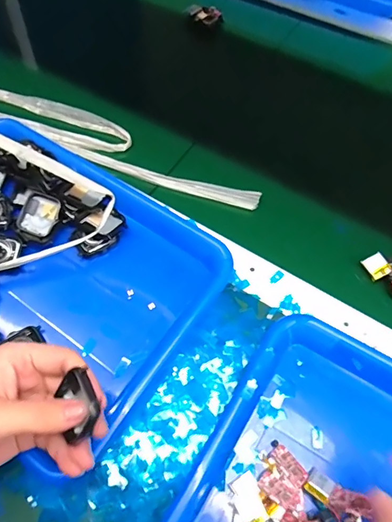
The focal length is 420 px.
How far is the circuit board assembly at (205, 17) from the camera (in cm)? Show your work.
Edges: (187, 12), (222, 16)
Actual size ≈ 5.1 cm
Apparent size = √((222 - 187)² + (16 - 12)²) = 35 px
Distance from the camera = focal length × actual size / apparent size = 420 × 5.1 / 35 = 61.2 cm
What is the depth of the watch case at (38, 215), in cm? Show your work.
Edges: (49, 195), (28, 240)
Actual size ≈ 5.0 cm
Apparent size = √((49 - 28)² + (240 - 195)²) = 50 px
Distance from the camera = focal length × actual size / apparent size = 420 × 5.0 / 50 = 42.0 cm
